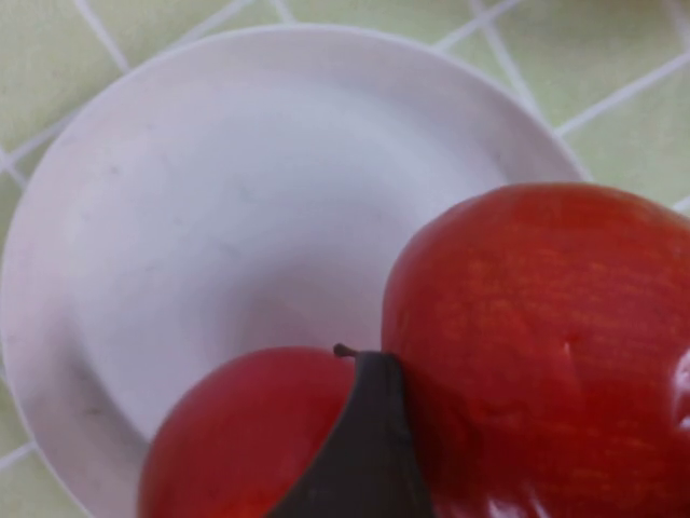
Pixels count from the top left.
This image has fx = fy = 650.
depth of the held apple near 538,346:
3.5in
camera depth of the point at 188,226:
8.0in
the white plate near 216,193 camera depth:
7.9in
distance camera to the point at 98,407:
8.6in
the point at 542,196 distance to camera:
4.1in
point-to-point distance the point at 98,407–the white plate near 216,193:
3.3in
